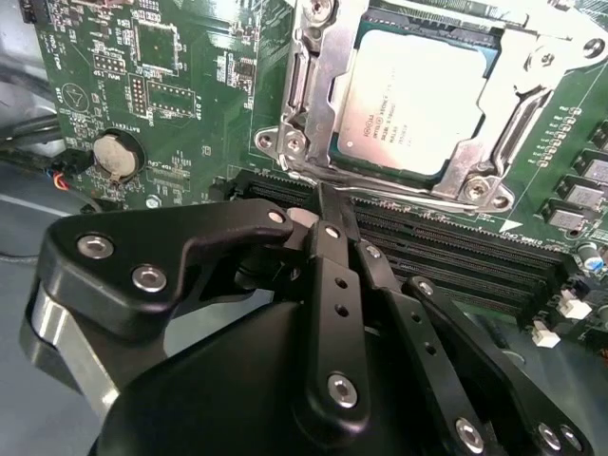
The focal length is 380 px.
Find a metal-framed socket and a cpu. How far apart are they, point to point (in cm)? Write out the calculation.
Metal-framed socket: pixel (309, 85), depth ≈ 13.0 cm
Cpu: pixel (418, 100), depth ≈ 12.3 cm
Difference across the image ≈ 3.7 cm
Depth difference = 13.0 − 12.3 = 0.7 cm
Straight-line distance = √(difference across the image² + depth difference²) = √(3.7² + 0.7²) = 3.8 cm
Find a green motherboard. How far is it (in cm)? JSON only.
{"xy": [171, 85], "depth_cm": 14.7}
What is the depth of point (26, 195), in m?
0.20
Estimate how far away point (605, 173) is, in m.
0.12
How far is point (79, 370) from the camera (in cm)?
6.6
